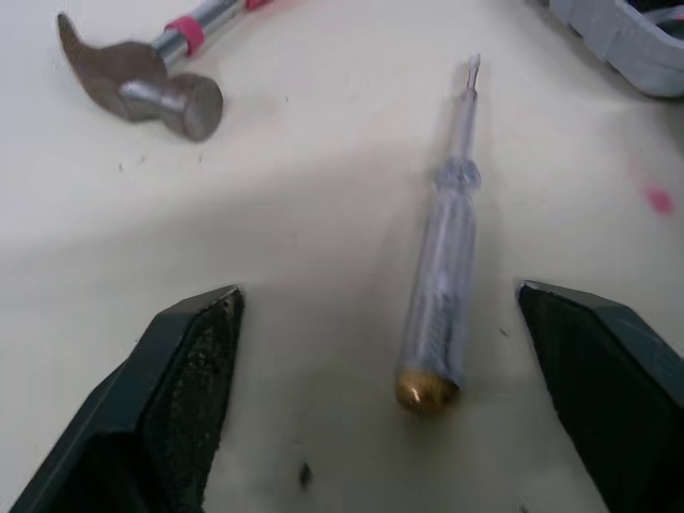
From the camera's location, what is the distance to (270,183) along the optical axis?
12.5 centimetres

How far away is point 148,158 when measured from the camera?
0.434 ft

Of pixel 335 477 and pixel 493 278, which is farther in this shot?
pixel 493 278

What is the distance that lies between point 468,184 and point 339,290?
0.154 feet

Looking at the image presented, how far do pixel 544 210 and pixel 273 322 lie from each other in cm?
8.0

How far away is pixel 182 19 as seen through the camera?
5.87 inches

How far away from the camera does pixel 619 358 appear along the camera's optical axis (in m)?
0.065

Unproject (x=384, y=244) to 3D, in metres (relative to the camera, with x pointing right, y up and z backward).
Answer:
(0.010, 0.003, -0.112)

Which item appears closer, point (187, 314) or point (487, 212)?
point (187, 314)

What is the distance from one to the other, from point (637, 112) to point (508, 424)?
0.112m

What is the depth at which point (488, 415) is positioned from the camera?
0.090 metres

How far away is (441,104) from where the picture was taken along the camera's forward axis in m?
0.140

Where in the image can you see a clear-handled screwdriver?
(442, 289)

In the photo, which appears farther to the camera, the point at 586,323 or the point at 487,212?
the point at 487,212

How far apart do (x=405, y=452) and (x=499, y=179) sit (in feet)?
0.262

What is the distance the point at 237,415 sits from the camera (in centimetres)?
8.9

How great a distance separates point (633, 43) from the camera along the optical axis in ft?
0.418

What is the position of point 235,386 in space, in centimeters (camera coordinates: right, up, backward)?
(-2.4, -2.9, -9.3)
